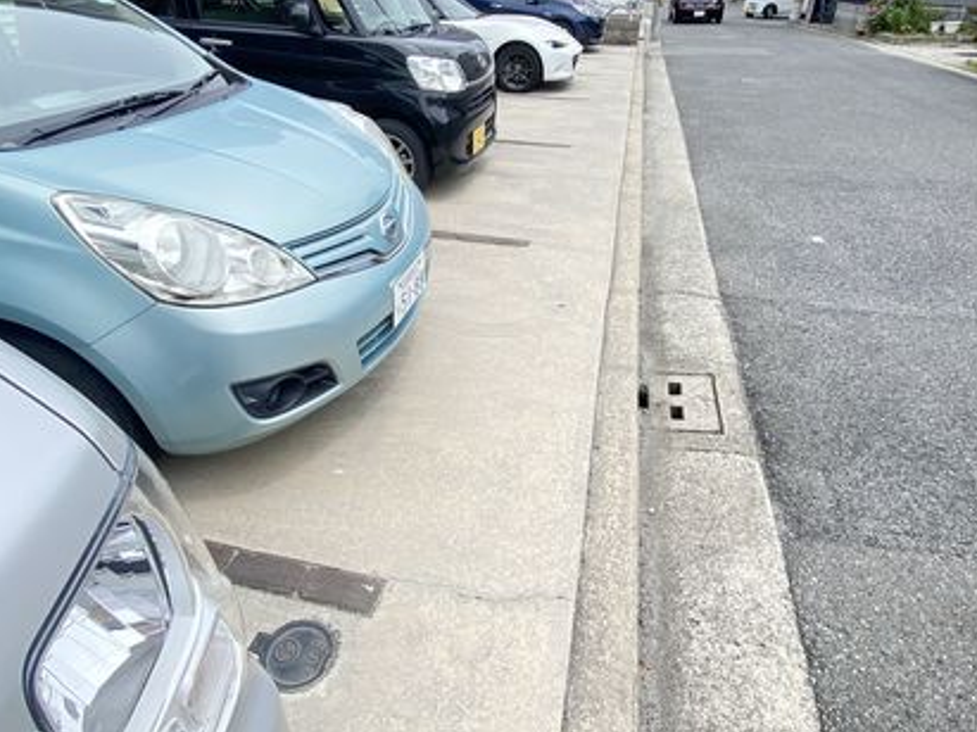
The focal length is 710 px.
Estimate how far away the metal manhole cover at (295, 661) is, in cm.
166.4
